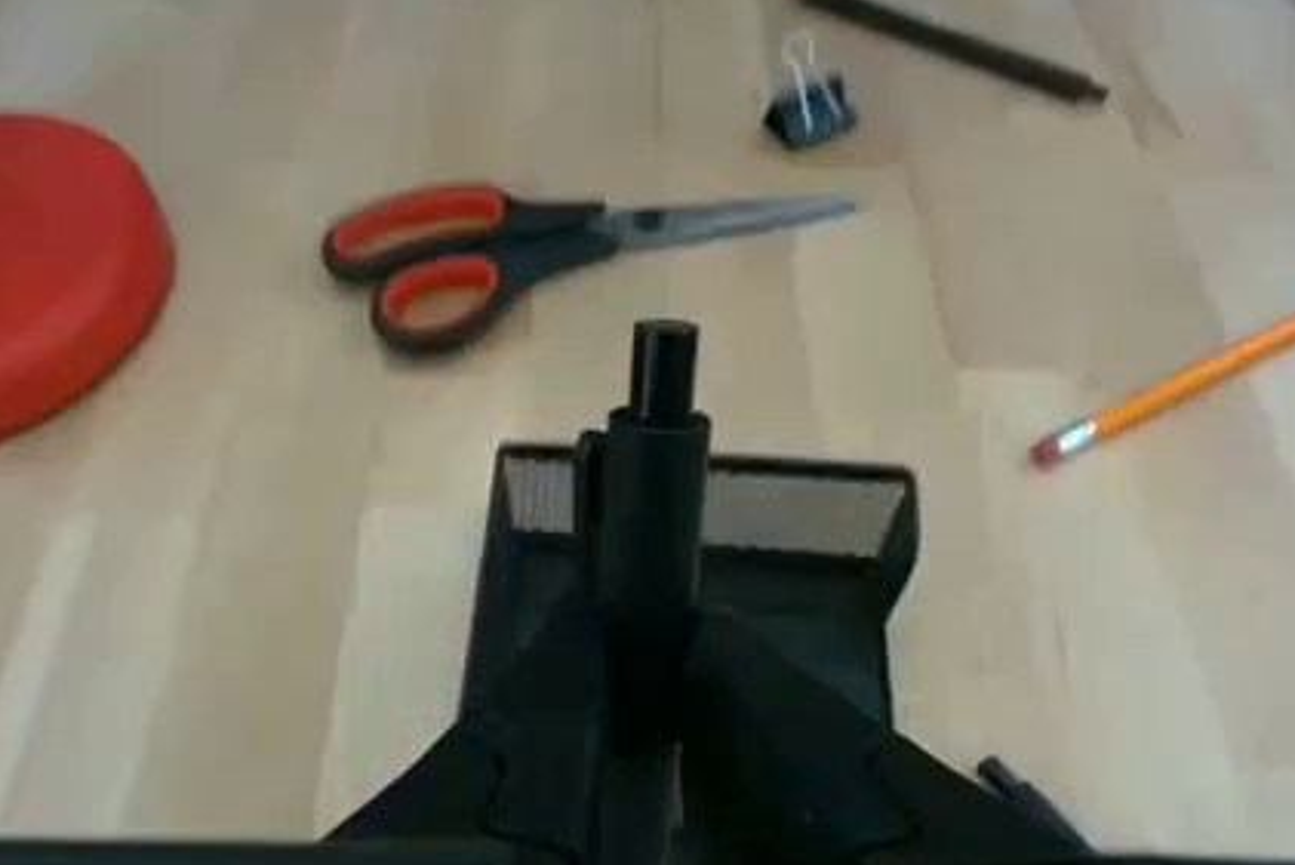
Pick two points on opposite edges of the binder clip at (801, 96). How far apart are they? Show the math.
True span ≈ 3.3 cm
Endpoints: (763, 123), (831, 75)
Span in the image = √((831 - 763)² + (123 - 75)²) = 83 px
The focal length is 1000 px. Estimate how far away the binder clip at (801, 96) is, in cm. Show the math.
Distance from the camera = focal length · true span / span in the image = 1000 · 3.3 / 83 = 39.8 cm
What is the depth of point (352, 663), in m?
0.272
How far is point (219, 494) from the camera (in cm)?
30.4
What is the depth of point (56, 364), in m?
0.317
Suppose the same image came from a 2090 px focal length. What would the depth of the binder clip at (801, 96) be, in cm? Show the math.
Distance from the camera = focal length · true span / span in the image = 2090 · 3.3 / 83 = 83.1 cm
